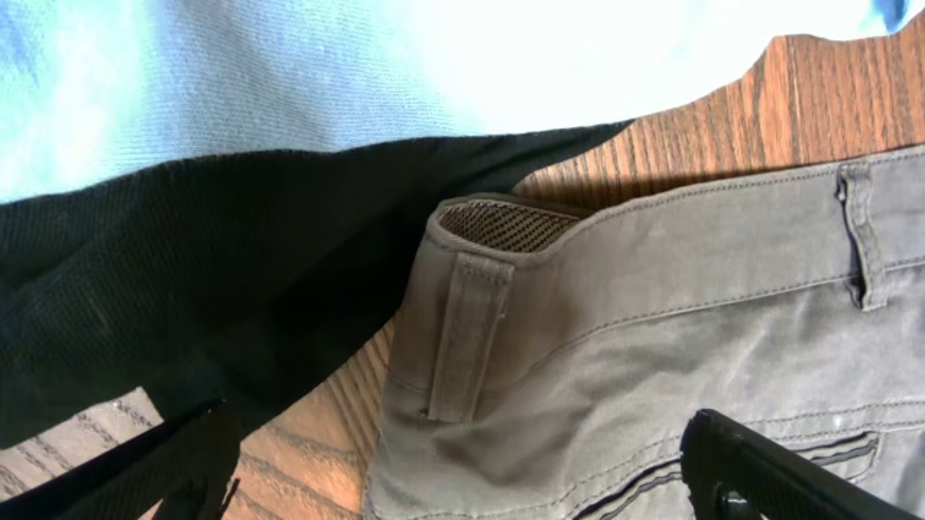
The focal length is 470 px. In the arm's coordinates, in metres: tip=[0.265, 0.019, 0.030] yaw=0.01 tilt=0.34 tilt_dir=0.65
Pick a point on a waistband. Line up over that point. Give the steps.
Waistband: at (743, 239)
Spot straight below the gripper: (448, 402)
Error right in the picture ≈ 0.102 m
Error up in the picture ≈ 0.028 m
Picture right, in the arm's axes = (cos(yaw), sin(yaw)) = (cos(0.01), sin(0.01)) = (1.000, 0.010)
Picture up, in the arm's axes = (-sin(yaw), cos(yaw)) = (-0.010, 1.000)
Move = error right · picture right + error up · picture up = 0.102 · (1.000, 0.010) + 0.028 · (-0.010, 1.000) = (0.102, 0.029) m
Target = tip + move = (0.265, 0.019) + (0.102, 0.029) = (0.367, 0.048) m
Length of the move = √(0.102² + 0.029²) = 0.106 m
Lined up to begin with (within 0.02 m)? 0.106 ≥ 0.02, so no
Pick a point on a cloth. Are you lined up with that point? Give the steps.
Cloth: at (724, 298)
Spot straight below the gripper: (448, 402)
Error right in the picture ≈ 0.097 m
Error up in the picture ≈ 0.009 m
Picture right, in the arm's axes = (cos(yaw), sin(yaw)) = (cos(0.01), sin(0.01)) = (1.000, 0.010)
Picture up, in the arm's axes = (-sin(yaw), cos(yaw)) = (-0.010, 1.000)
Move = error right · picture right + error up · picture up = 0.097 · (1.000, 0.010) + 0.009 · (-0.010, 1.000) = (0.097, 0.010) m
Target = tip + move = (0.265, 0.019) + (0.097, 0.010) = (0.362, 0.029) m
Length of the move = √(0.097² + 0.010²) = 0.098 m
Lined up (within 0.02 m)? 0.098 ≥ 0.02, so no
